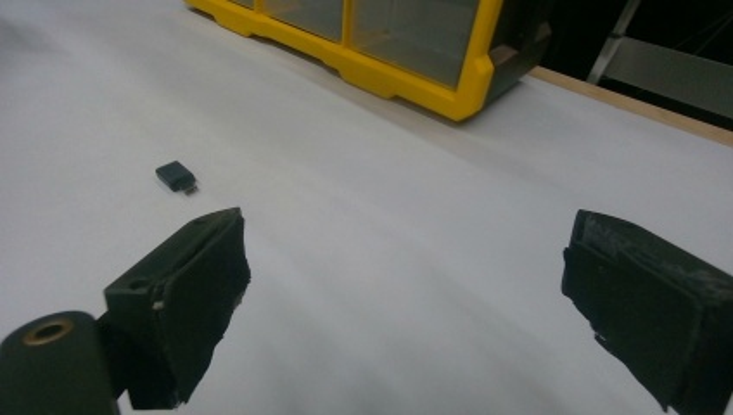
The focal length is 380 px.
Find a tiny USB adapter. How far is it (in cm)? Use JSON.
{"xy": [177, 177], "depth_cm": 21.7}
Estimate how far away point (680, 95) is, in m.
1.368
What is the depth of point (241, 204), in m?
0.215
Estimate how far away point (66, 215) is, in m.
0.198
